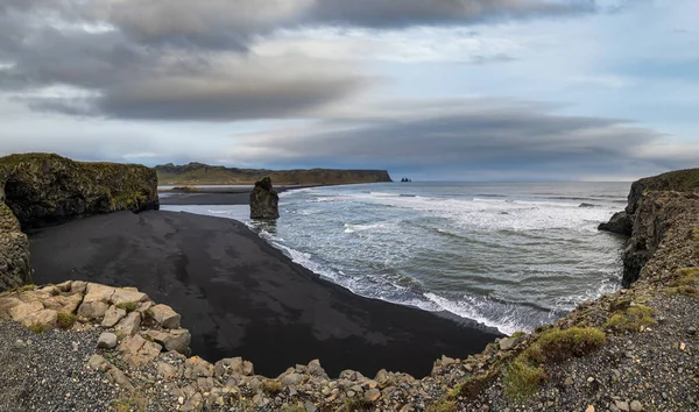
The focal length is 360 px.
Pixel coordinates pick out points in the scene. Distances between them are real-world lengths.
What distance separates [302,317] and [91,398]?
856cm

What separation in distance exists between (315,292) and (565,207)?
66654mm

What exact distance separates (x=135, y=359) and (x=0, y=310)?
11.8 ft

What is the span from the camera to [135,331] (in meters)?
8.68

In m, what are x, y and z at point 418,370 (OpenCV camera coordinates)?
(2.12, 5.04, 11.03)

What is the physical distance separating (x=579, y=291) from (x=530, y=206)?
2318 inches

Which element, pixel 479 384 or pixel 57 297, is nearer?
pixel 479 384

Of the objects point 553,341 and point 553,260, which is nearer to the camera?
point 553,341

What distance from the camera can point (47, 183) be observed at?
27.1 meters

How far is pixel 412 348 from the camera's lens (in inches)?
482

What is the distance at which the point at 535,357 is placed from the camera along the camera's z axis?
6.71m

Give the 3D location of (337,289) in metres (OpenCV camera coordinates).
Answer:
(-0.61, 4.13, 17.91)

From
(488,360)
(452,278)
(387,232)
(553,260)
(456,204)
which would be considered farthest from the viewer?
(456,204)

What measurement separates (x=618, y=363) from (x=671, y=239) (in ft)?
37.2

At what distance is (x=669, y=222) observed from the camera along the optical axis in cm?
1666

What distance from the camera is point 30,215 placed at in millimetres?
26188

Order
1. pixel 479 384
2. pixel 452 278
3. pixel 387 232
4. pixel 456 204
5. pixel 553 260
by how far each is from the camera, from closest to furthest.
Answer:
1. pixel 479 384
2. pixel 452 278
3. pixel 553 260
4. pixel 387 232
5. pixel 456 204

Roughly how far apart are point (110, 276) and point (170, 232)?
1160cm

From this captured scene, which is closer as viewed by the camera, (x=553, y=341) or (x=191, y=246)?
(x=553, y=341)

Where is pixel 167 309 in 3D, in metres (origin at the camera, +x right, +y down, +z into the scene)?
(-5.01, 2.83, 9.92)

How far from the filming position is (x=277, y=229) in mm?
37344

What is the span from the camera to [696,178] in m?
30.8

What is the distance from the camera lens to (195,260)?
2117 centimetres
